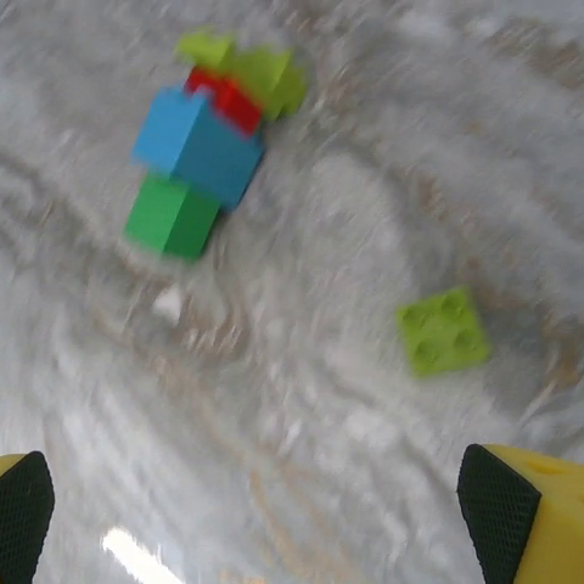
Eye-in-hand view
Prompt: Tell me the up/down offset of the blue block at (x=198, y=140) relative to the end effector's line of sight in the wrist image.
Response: Up: 0.040 m

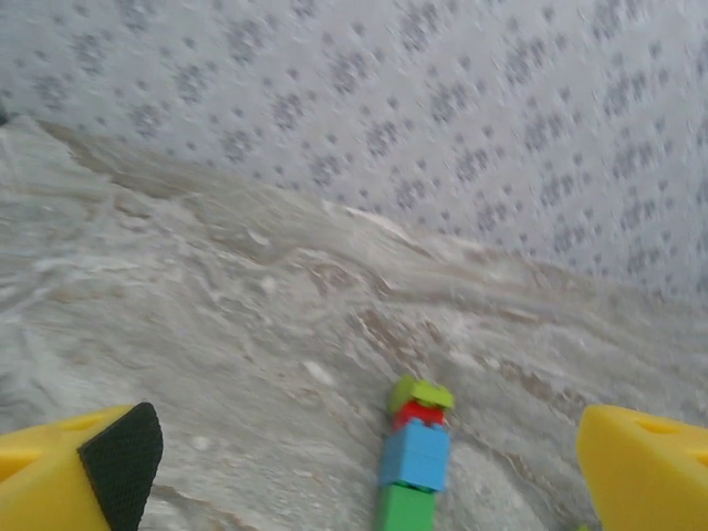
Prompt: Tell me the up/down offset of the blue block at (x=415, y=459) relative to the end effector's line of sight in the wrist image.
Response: Down: 0.176 m

